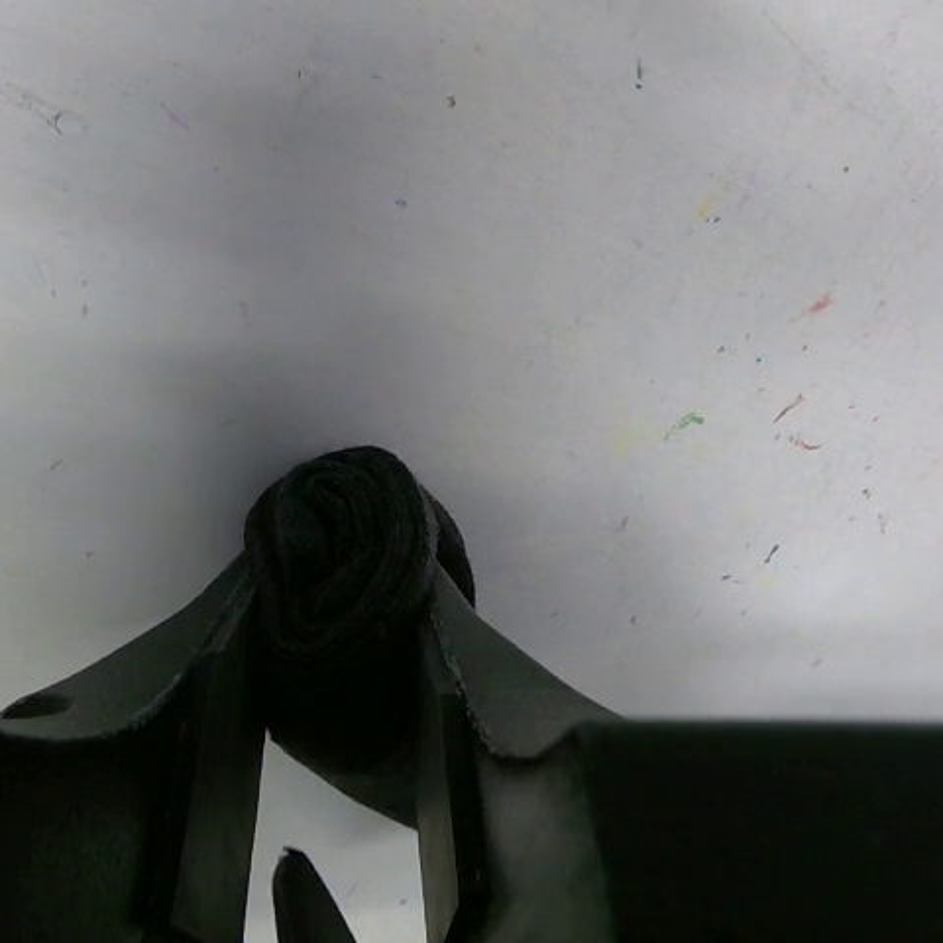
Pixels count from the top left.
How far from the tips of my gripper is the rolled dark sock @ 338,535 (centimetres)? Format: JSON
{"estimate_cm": 2.2}
